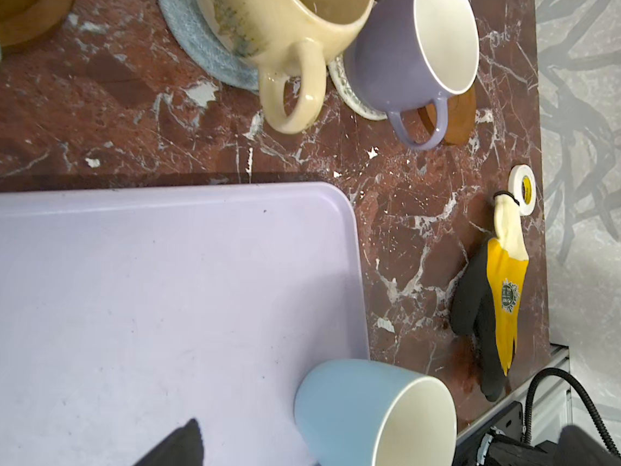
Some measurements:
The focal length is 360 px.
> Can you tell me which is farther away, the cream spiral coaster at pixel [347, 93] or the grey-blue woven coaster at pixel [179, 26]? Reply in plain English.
Given the cream spiral coaster at pixel [347, 93] and the grey-blue woven coaster at pixel [179, 26], the farther one from the lens is the cream spiral coaster.
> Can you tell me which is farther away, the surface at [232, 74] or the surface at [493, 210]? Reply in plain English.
Given the surface at [232, 74] and the surface at [493, 210], the farther one from the lens is the surface at [493, 210].
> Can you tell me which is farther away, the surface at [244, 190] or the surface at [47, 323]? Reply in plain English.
Given the surface at [244, 190] and the surface at [47, 323], the farther one from the lens is the surface at [244, 190].
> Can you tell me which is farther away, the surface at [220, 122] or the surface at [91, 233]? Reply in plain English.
Given the surface at [220, 122] and the surface at [91, 233], the farther one from the lens is the surface at [220, 122].
